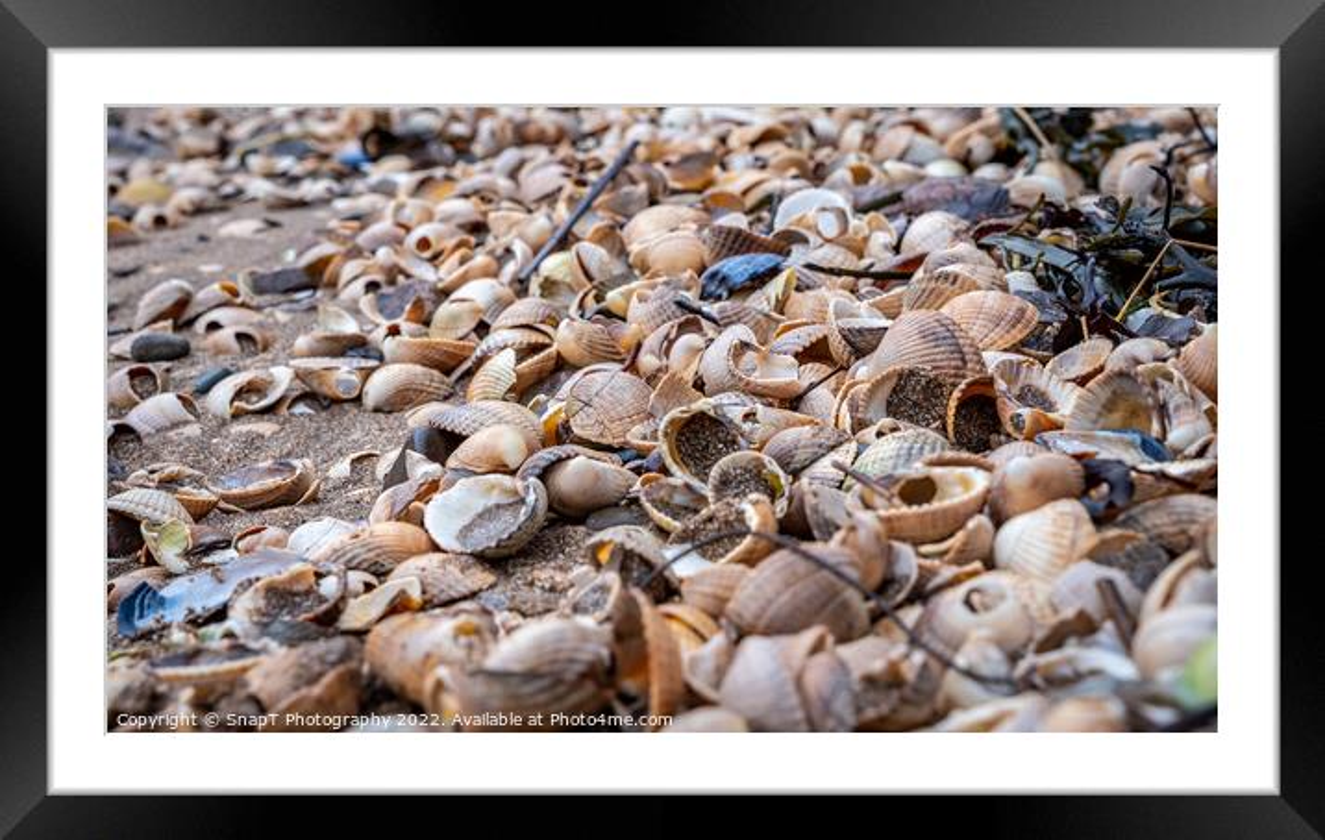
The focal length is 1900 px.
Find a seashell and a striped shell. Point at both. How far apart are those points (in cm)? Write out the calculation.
Seashell: at (197, 592), depth ≈ 55.3 cm
Striped shell: at (926, 346), depth ≈ 57.9 cm
Offset across the image ≈ 22.7 cm
Depth offset = 57.9 - 55.3 = 2.6 cm
Distance = sqrt(offset across the image^2 + depth offset^2) = sqrt(22.7^2 + 2.6^2) = 22.8 cm
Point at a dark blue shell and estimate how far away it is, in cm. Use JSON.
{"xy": [739, 274], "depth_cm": 67.7}
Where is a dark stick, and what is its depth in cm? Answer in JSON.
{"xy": [848, 581], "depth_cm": 49.7}
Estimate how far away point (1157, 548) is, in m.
0.502
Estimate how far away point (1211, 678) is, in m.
0.491
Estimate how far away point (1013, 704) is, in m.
0.478
